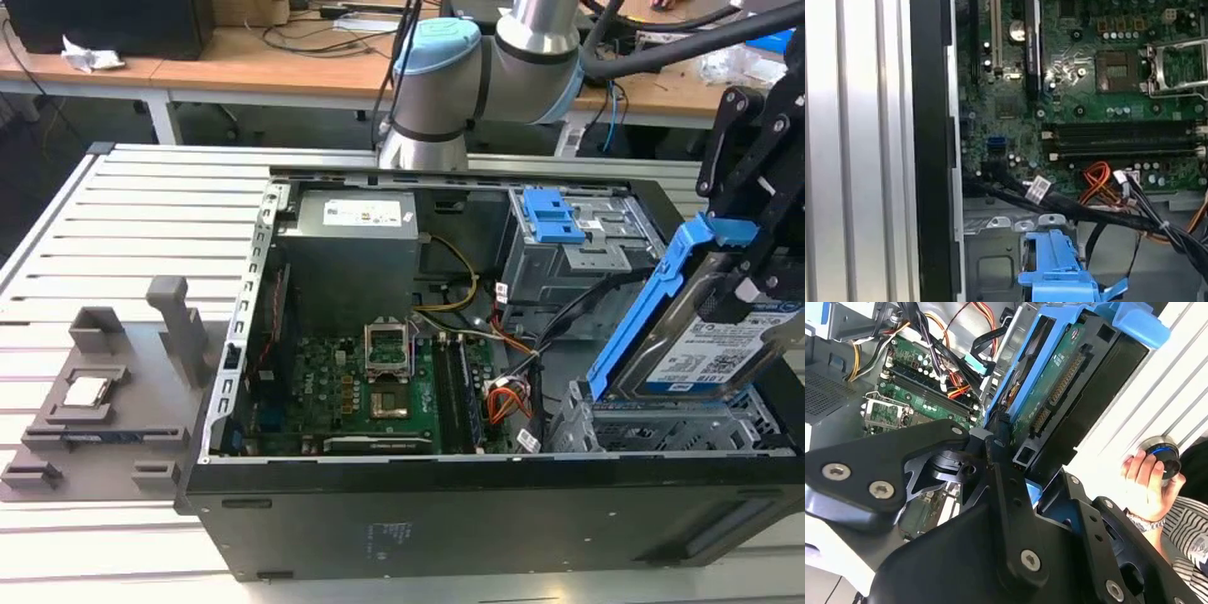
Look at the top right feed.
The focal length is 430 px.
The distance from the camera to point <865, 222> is 17.0 inches.
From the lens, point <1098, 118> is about 16.4 inches away.
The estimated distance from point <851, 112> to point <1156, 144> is 12.0 inches.
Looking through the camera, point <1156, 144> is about 15.8 inches away.
